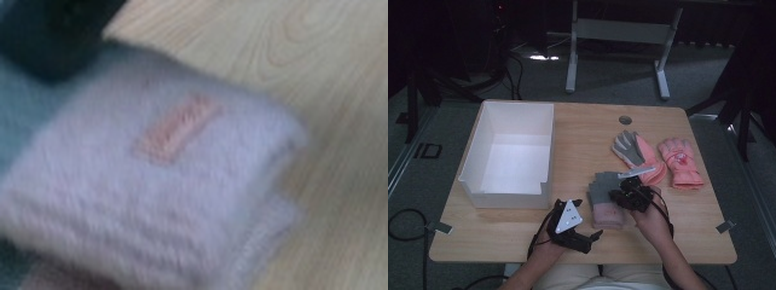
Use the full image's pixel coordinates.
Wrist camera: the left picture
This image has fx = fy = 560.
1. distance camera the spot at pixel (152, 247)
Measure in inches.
4.6 in
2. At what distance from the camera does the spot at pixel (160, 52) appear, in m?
0.166 m
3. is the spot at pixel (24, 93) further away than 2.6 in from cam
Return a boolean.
true
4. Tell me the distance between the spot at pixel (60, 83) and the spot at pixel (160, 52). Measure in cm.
3.3 cm
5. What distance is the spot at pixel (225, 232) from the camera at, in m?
0.121 m
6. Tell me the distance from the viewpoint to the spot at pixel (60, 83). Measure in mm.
147 mm
